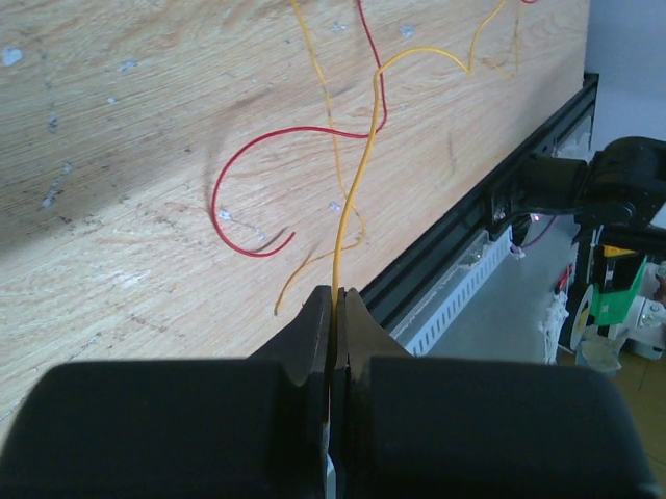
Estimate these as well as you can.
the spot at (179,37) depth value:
7.2 in
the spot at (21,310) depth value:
6.4 in
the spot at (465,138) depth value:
15.5 in
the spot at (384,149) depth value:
12.1 in
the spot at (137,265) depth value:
7.6 in
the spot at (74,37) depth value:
6.1 in
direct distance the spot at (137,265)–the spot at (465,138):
12.6 in
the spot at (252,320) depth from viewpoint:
9.9 in
